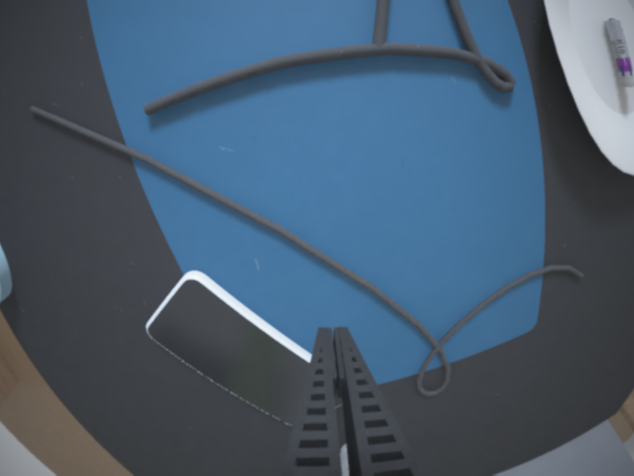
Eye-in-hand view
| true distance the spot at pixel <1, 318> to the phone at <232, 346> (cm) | 197.5 |
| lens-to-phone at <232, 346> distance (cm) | 19.5 |
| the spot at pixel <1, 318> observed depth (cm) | 101.1 |
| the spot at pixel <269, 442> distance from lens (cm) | 26.0 |
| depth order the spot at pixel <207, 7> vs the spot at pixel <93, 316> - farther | spot at pixel <93, 316> |
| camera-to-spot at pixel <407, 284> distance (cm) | 18.5 |
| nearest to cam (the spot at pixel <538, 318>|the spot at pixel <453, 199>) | spot at pixel <453, 199> |
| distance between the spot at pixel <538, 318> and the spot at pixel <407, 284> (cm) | 13.6 |
